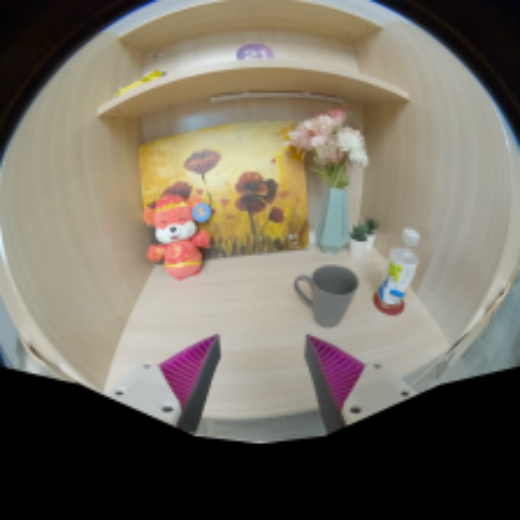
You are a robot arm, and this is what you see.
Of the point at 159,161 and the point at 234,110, the point at 159,161 is lower.
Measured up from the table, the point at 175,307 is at 0 millimeters.
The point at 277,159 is 279 millimeters above the table.
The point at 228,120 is 414 millimeters above the table.
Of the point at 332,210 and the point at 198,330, the point at 198,330 is lower.
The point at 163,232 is 150 millimeters above the table.
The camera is 330 millimeters above the table.
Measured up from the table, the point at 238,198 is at 179 millimeters.
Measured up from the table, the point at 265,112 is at 432 millimeters.
